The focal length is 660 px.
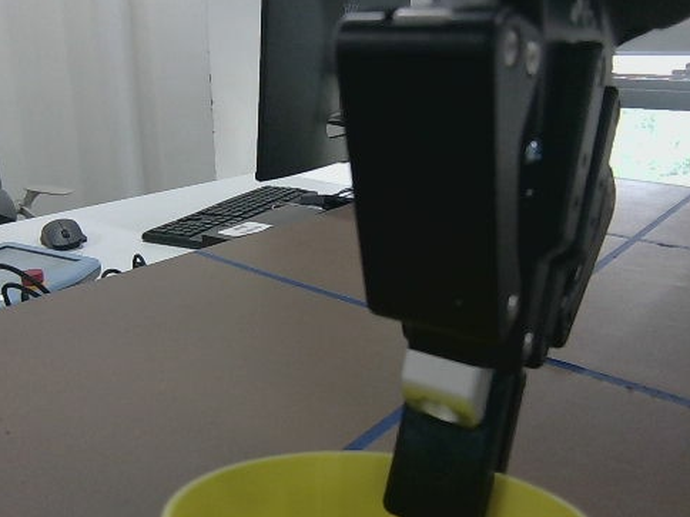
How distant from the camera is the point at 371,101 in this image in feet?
0.381

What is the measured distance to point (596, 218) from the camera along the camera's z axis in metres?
0.169

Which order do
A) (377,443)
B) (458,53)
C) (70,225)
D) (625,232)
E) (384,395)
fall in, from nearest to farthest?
(458,53)
(377,443)
(384,395)
(625,232)
(70,225)

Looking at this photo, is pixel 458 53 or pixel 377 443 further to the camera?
pixel 377 443

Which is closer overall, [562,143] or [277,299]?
[562,143]

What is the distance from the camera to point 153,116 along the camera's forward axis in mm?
2307

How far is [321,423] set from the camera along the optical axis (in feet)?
1.464

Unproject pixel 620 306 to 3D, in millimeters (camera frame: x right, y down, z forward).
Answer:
(264, 46, 638)

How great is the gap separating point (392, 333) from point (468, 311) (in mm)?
450

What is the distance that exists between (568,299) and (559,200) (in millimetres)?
37

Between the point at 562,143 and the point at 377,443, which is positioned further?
the point at 377,443

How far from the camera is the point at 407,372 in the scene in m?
0.152

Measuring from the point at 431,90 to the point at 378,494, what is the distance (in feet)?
0.326

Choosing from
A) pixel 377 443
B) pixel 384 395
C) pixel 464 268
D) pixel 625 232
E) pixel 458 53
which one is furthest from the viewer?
pixel 625 232

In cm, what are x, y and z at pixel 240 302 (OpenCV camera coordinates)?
(-10.2, 4.3, 64.5)

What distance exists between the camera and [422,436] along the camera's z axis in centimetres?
15.5

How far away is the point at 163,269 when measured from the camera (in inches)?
28.86

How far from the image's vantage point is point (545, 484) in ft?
1.269

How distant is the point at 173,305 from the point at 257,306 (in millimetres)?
81

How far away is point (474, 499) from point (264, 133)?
877 millimetres

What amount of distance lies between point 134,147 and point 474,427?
238.6cm

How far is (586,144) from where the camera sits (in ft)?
0.469

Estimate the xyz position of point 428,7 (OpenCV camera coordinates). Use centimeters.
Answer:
(1.4, -4.3, 11.2)
